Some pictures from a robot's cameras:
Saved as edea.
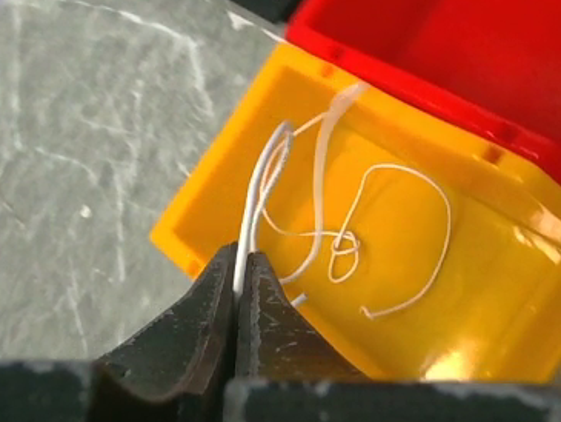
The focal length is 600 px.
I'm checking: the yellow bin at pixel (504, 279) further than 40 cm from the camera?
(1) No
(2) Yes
(1) No
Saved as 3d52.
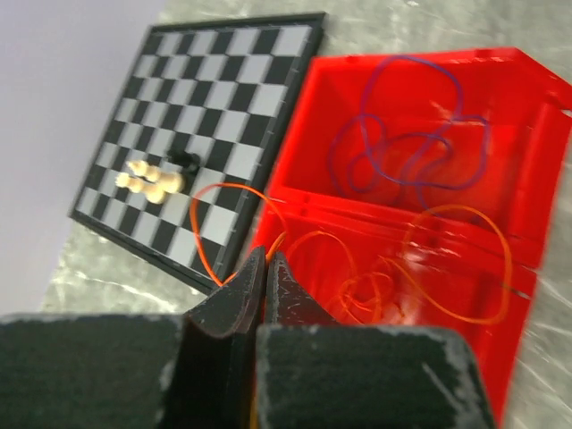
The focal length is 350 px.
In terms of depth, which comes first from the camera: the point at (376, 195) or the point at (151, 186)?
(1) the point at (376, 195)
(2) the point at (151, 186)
(1) the point at (376, 195)
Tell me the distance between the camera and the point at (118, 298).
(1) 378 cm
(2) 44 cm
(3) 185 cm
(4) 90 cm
(2) 44 cm
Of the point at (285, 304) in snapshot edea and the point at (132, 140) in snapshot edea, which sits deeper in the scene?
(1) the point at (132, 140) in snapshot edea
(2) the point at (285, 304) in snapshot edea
(1) the point at (132, 140) in snapshot edea
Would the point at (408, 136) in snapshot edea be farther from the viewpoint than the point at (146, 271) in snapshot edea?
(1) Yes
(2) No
(2) No
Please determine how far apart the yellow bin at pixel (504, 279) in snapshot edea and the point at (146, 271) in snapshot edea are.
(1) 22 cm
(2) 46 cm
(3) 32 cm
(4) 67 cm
(1) 22 cm
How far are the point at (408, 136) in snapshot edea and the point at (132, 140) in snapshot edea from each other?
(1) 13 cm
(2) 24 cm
(2) 24 cm
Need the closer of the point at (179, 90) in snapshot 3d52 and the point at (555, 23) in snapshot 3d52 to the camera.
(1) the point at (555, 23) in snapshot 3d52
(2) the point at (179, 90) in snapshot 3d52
(1) the point at (555, 23) in snapshot 3d52
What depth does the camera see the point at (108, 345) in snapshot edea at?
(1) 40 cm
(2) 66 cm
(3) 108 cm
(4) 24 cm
(1) 40 cm
